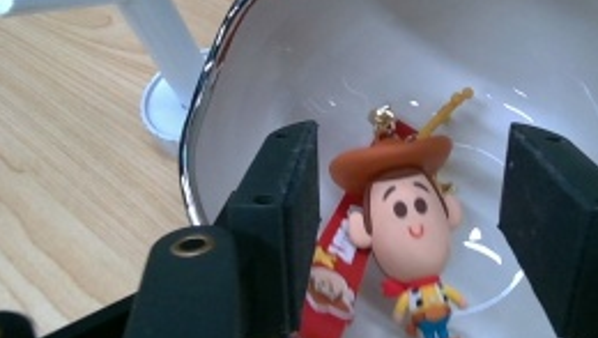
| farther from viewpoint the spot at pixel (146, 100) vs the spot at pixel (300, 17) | spot at pixel (146, 100) |
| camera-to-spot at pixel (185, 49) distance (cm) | 22.1 |
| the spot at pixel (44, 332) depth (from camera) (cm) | 22.1 |
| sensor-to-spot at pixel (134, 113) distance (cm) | 27.3 |
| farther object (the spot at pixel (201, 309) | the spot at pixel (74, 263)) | spot at pixel (74, 263) |
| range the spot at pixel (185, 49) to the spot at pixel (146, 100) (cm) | 4.5 |
